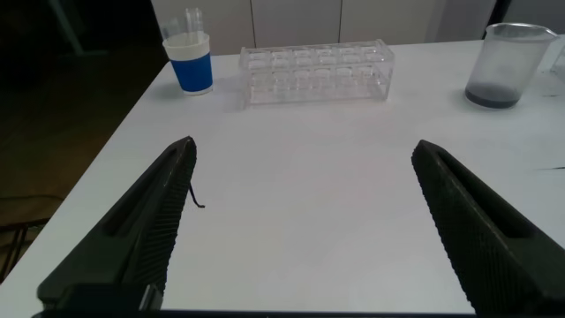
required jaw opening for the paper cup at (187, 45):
6.4 cm
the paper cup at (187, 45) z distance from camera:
46.4 cm
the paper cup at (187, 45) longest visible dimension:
10.4 cm
